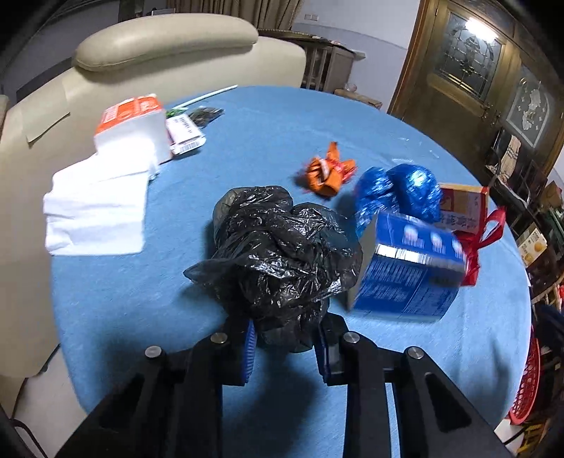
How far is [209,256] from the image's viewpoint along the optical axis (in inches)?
6.39

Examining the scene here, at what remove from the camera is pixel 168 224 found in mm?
175

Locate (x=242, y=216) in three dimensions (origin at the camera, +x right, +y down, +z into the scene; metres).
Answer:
(-0.023, -0.015, 0.126)

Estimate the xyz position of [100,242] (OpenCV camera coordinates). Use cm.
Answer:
(-16.5, 0.1, 14.8)

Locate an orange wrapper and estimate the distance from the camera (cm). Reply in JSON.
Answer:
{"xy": [328, 173], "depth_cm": 22.1}

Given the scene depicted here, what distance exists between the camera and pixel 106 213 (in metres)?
0.152

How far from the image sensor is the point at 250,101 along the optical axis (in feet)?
1.380

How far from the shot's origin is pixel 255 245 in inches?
4.04

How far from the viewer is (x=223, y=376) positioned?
0.063 meters

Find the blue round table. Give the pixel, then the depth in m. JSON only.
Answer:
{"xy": [247, 130], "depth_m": 0.308}

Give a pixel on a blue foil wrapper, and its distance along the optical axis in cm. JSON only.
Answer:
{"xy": [398, 190], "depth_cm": 18.7}

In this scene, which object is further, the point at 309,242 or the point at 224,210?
the point at 224,210

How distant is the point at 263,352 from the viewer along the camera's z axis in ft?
0.408

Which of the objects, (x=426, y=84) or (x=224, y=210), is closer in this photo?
(x=224, y=210)

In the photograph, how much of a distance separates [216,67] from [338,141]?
49.1cm

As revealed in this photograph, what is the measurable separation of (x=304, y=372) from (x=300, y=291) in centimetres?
6.8

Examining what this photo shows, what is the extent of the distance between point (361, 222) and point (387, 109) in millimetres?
2653

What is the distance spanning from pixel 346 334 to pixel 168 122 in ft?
1.216

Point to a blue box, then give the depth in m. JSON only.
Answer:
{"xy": [405, 275], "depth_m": 0.121}

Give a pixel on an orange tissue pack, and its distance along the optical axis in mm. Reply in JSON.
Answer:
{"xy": [134, 120], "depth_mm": 174}

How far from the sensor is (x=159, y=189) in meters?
0.202

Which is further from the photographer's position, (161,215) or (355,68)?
(355,68)

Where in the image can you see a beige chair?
(159, 46)
